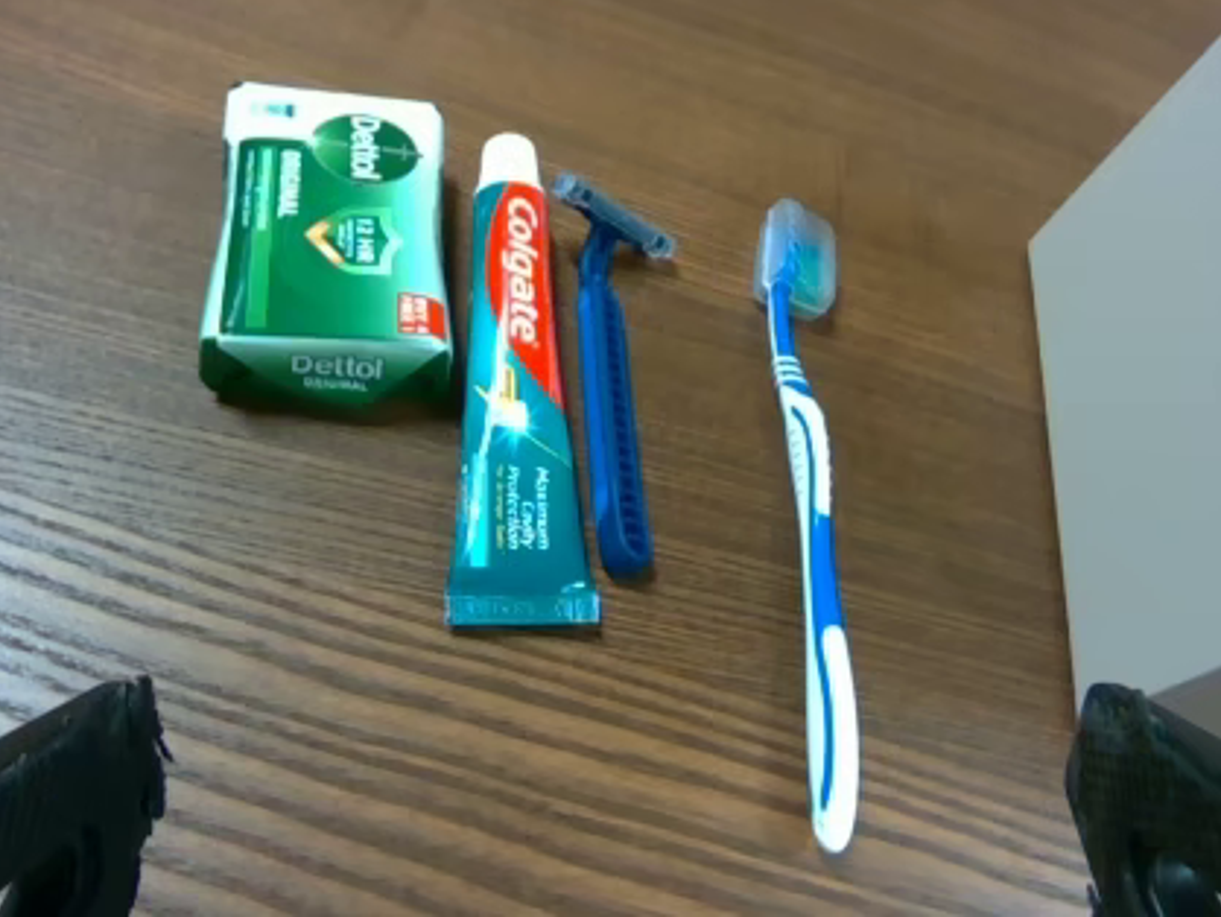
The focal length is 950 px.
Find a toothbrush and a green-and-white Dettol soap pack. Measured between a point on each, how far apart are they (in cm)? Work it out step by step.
Toothbrush: pixel (798, 235), depth ≈ 29.8 cm
Green-and-white Dettol soap pack: pixel (322, 334), depth ≈ 21.2 cm
Gap in the image plane ≈ 12.8 cm
Depth gap = 29.8 - 21.2 = 8.6 cm
Straight-line distance = √(gap in the image plane² + depth gap²) = √(12.8² + 8.6²) = 15.4 cm
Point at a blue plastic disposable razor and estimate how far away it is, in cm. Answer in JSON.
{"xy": [623, 524], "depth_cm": 22.9}
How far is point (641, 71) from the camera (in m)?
0.346
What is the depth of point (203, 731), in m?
0.183
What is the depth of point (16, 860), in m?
0.074
